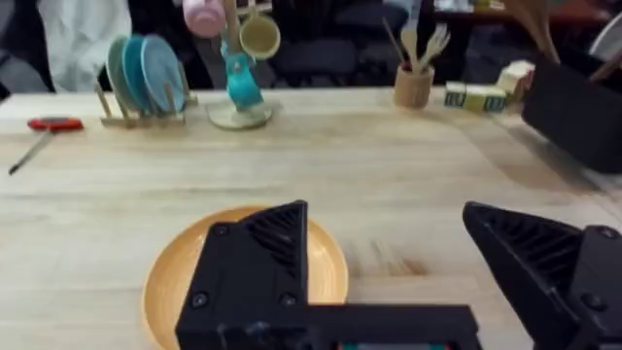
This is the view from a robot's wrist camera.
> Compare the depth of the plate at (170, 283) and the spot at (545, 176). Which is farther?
spot at (545, 176)
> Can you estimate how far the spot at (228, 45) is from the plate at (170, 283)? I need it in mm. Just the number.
351
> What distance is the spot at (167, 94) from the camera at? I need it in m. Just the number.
0.542
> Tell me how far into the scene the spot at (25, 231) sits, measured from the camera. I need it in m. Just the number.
0.367
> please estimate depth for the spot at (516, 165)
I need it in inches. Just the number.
17.6
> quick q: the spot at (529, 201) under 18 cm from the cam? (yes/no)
No
